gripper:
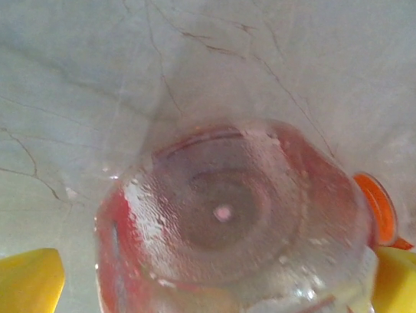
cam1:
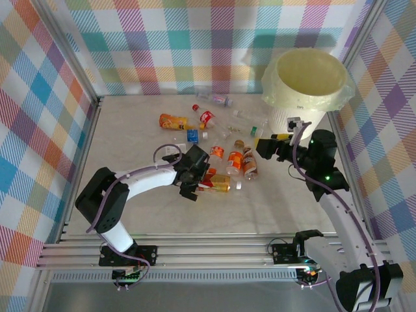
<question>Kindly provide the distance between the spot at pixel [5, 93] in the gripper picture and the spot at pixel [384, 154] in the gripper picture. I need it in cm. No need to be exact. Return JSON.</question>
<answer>{"estimate_cm": 16}</answer>
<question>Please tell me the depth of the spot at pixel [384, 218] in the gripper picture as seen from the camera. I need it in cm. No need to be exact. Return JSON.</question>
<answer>{"estimate_cm": 12}</answer>
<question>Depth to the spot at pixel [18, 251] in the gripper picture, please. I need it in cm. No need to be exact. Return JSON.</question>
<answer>{"estimate_cm": 11}</answer>
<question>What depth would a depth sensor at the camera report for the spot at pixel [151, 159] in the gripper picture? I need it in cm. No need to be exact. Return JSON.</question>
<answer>{"estimate_cm": 10}</answer>
